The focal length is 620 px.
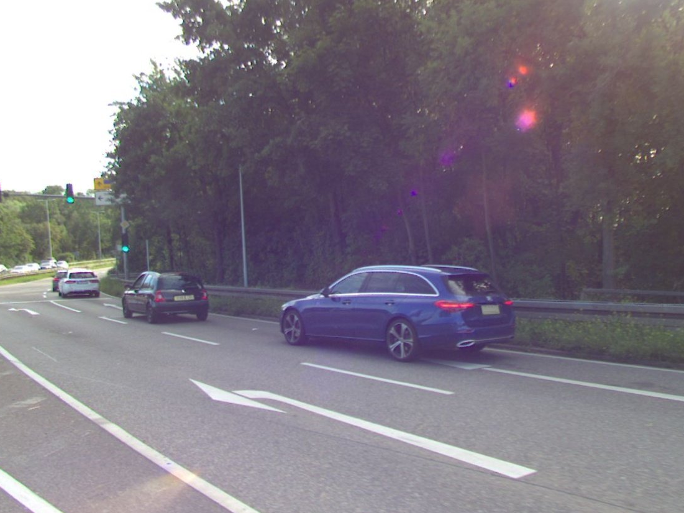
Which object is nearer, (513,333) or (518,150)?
(513,333)

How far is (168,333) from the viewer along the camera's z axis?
14756 mm

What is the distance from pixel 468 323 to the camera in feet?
28.1

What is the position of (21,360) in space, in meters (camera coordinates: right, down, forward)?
(-5.46, 1.72, 10.51)

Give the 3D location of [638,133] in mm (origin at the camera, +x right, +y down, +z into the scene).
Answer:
(6190, -2492, 12947)

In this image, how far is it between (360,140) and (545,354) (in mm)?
7957

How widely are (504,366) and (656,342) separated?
85.9 inches

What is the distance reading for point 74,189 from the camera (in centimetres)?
3548

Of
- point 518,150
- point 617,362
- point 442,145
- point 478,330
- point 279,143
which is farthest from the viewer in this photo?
point 518,150

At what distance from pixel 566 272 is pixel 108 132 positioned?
21212mm

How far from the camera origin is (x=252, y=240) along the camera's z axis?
1138 inches

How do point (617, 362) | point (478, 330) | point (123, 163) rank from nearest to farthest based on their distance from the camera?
point (478, 330) → point (617, 362) → point (123, 163)

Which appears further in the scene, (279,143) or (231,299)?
(231,299)

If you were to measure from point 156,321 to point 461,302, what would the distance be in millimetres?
9853

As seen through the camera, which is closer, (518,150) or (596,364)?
(596,364)

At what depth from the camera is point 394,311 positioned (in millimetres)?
9497

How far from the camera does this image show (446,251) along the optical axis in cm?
1967

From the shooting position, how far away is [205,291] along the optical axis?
642 inches

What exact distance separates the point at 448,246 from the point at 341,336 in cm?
1027

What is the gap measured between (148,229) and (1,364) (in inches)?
1346

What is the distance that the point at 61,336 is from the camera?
1428 centimetres

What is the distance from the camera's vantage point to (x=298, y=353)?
424 inches

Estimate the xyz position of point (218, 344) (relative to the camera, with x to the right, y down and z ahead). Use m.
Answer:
(-2.45, 1.69, 12.24)
